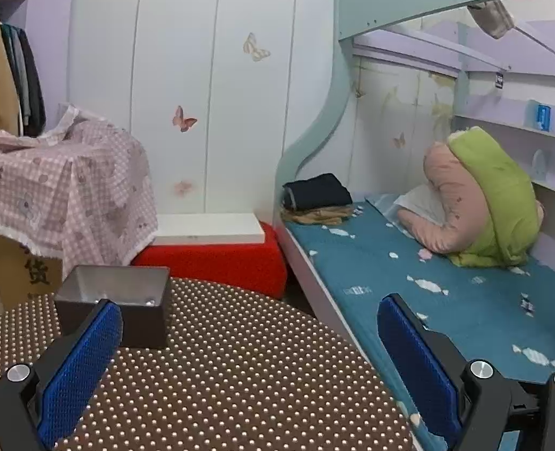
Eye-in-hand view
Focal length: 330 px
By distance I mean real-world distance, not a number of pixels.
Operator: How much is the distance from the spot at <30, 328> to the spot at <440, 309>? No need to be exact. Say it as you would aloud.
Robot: one hundred eleven centimetres
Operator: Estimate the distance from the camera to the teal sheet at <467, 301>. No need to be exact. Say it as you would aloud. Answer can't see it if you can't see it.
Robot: one hundred four centimetres
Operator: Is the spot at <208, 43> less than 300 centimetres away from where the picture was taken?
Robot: yep
